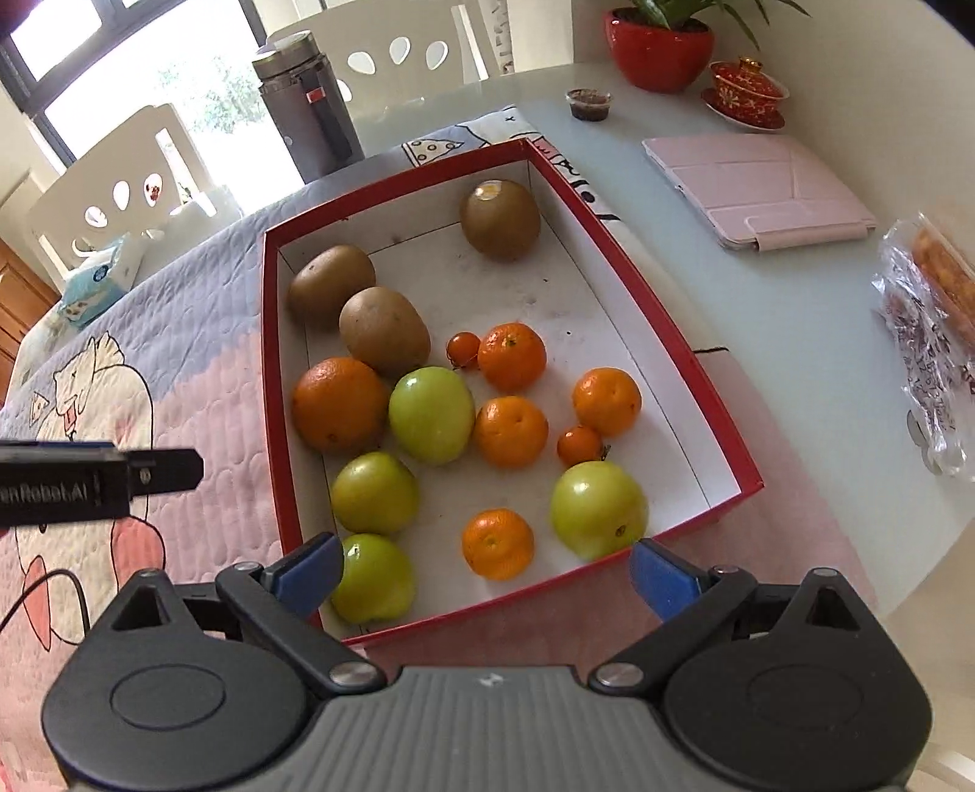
Who's farther from the camera here, the red box at pixel (267, 340) or the green apple at pixel (372, 578)?
(1) the green apple
(2) the red box
2
hey which is further back, the pink tablet case at pixel (756, 189) or the mandarin at pixel (497, 543)
(1) the mandarin
(2) the pink tablet case
2
Can you tell how far the red lidded cup at pixel (746, 91) is from the camera?
(1) 99.8 inches
(2) 52.3 inches
(3) 27.4 inches
(4) 14.3 inches
4
Now find how far the red lidded cup at pixel (746, 91) is from the mandarin at pixel (497, 543).
(1) 4.9 inches
(2) 2.3 inches
(3) 10.5 inches
(4) 22.6 inches
4
